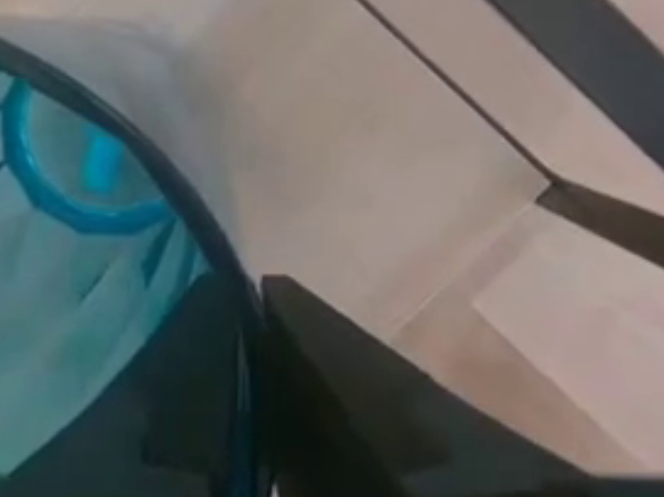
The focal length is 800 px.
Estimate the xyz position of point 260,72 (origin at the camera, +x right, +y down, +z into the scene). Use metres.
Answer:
(-0.022, -0.054, 0.238)

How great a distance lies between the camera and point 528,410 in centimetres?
31.4

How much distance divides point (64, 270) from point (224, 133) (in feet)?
0.352

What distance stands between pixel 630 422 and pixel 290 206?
6.18 inches

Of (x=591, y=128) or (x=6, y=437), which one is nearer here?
(x=6, y=437)

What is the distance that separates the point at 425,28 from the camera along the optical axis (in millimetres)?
246

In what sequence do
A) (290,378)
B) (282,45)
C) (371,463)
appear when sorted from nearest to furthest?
(371,463) < (290,378) < (282,45)

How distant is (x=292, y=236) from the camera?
251mm

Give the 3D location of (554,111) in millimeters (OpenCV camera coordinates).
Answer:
(73, -46, 279)

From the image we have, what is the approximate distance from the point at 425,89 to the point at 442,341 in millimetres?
104

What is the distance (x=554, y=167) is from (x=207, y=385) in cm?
19.7

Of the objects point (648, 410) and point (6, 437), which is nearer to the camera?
point (6, 437)

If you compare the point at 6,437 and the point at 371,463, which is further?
the point at 6,437

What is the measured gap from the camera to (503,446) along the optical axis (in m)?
0.069

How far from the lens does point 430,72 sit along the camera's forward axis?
24.3 cm

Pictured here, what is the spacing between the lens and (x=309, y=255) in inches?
9.97

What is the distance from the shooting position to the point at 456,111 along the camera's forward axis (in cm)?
24.6

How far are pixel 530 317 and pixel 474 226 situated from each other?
0.218 ft

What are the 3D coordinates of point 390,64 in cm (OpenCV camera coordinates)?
(1.7, -5.5, 24.1)

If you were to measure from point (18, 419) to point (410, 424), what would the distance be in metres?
0.084

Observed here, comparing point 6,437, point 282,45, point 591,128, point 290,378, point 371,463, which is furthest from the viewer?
point 591,128

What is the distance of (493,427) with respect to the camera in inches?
2.89

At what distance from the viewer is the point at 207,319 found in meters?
0.092
